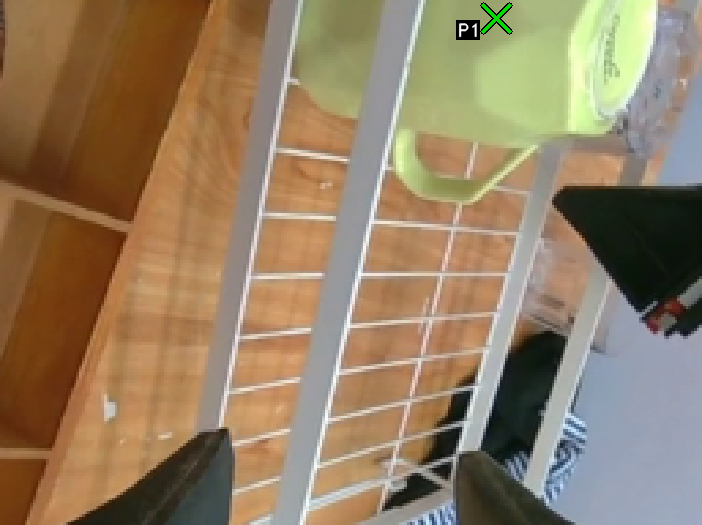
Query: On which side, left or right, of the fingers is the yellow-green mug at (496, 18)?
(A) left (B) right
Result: (B)
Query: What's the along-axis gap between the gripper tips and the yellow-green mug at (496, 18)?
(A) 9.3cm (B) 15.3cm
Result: (B)
